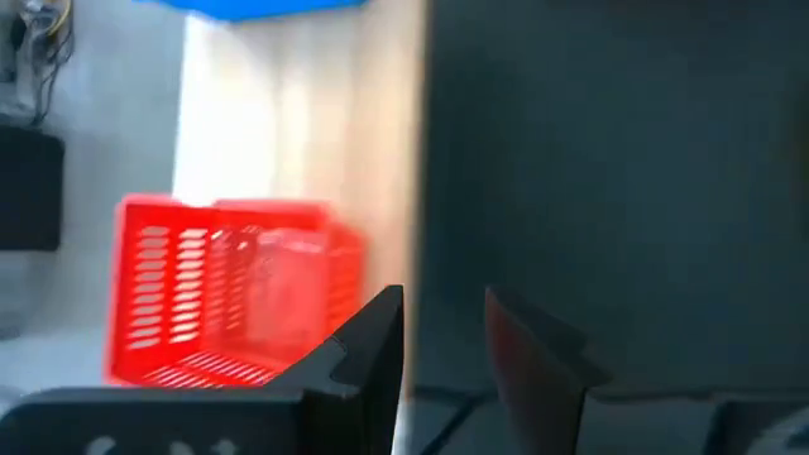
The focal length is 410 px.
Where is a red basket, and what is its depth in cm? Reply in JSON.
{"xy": [237, 288], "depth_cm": 28.2}
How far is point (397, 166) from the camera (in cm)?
24.3
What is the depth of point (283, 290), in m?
0.269
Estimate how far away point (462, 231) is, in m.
0.374
